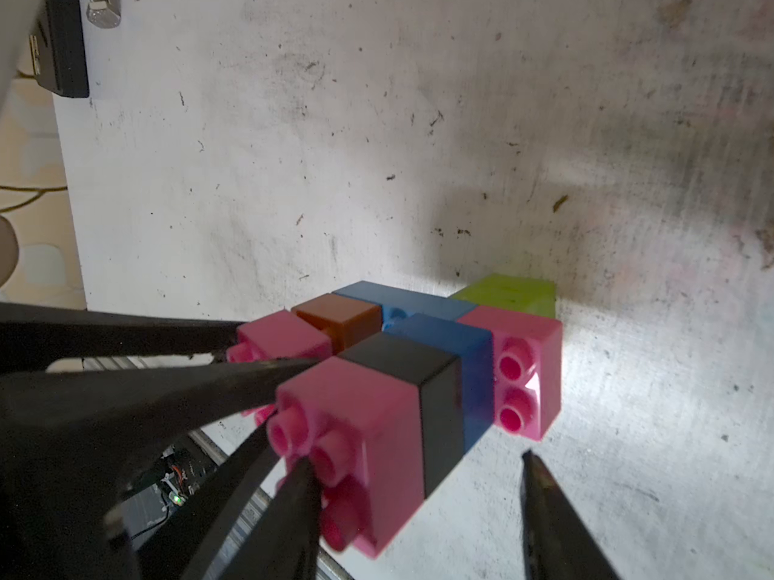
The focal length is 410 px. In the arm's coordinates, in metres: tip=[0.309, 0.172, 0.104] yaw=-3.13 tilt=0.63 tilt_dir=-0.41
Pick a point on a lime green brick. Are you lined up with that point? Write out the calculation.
Lime green brick: at (508, 296)
Spot straight below the gripper: (506, 387)
Offset right in the image ≈ -0.017 m
Offset up in the image ≈ 0.015 m
Image right, in the arm's axes = (cos(yaw), sin(yaw)) = (cos(-3.13), sin(-3.13)) = (-1.000, -0.012)
Image up, in the arm's axes = (-sin(yaw), cos(yaw)) = (0.012, -1.000)
Move = offset right × image right + offset up × image up = -0.017 × (-1.000, -0.012) + 0.015 × (0.012, -1.000) = (0.017, -0.015) m
Goal = tip + move = (0.309, 0.172) + (0.017, -0.015) = (0.326, 0.157) m
Length of the move = √(0.017² + (-0.015)²) = 0.023 m
Lined up (within 0.02 m)? 0.023 ≥ 0.02, so no
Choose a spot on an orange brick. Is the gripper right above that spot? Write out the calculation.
Orange brick: at (335, 314)
Spot straight below the gripper: (506, 387)
Offset right in the image ≈ -0.069 m
Offset up in the image ≈ 0.012 m
Image right, in the arm's axes = (cos(yaw), sin(yaw)) = (cos(-3.13), sin(-3.13)) = (-1.000, -0.012)
Image up, in the arm's axes = (-sin(yaw), cos(yaw)) = (0.012, -1.000)
Move = offset right × image right + offset up × image up = -0.069 × (-1.000, -0.012) + 0.012 × (0.012, -1.000) = (0.069, -0.011) m
Goal = tip + move = (0.309, 0.172) + (0.069, -0.011) = (0.378, 0.161) m
Length of the move = √(0.069² + (-0.011)²) = 0.070 m
Lined up (within 0.02 m)? 0.070 ≥ 0.02, so no
